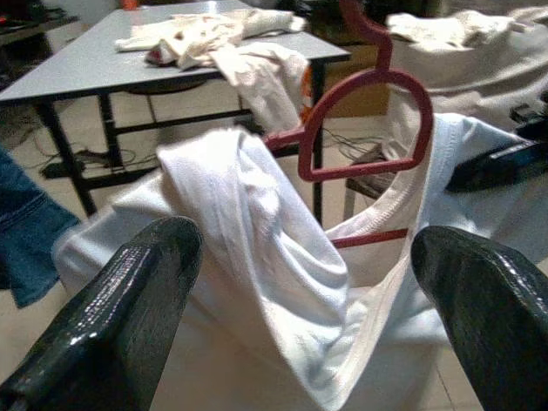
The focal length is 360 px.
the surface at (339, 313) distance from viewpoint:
210mm
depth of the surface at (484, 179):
237mm
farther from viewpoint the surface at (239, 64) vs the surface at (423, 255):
the surface at (239, 64)
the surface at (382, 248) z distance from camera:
262mm
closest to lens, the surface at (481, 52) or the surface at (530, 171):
the surface at (530, 171)
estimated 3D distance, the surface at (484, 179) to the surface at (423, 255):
174mm
